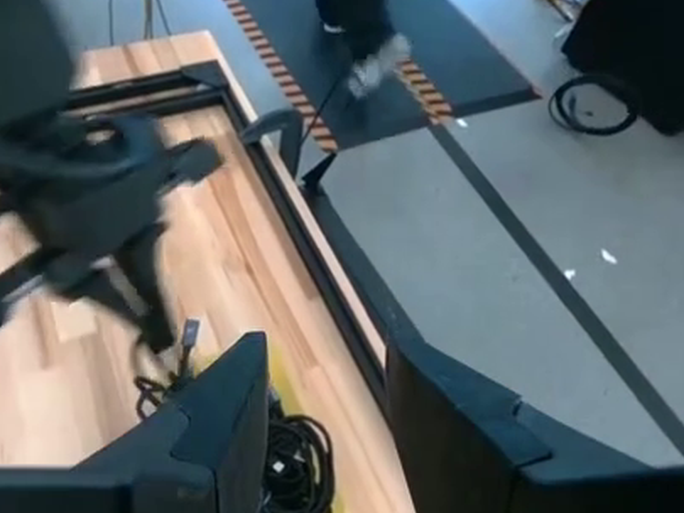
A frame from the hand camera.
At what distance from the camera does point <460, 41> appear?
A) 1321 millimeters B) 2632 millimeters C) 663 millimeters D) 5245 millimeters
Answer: B
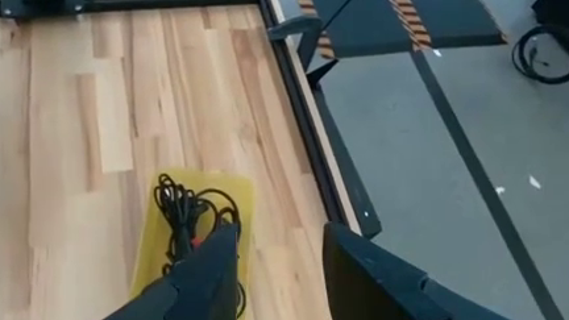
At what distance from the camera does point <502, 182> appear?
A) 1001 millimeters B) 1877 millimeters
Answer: B
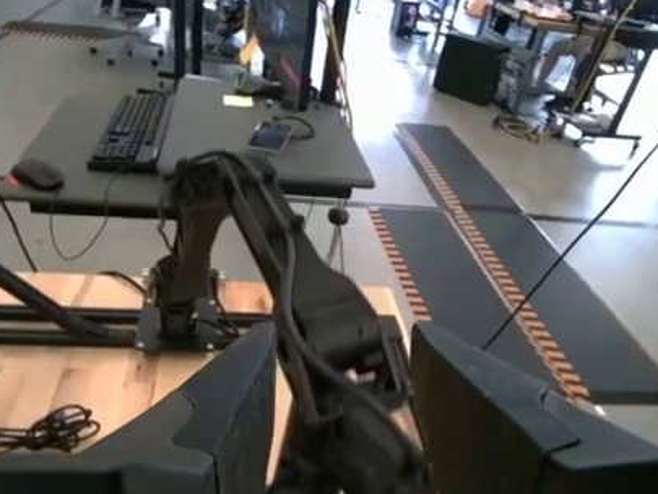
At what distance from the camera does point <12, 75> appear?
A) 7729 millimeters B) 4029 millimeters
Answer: B
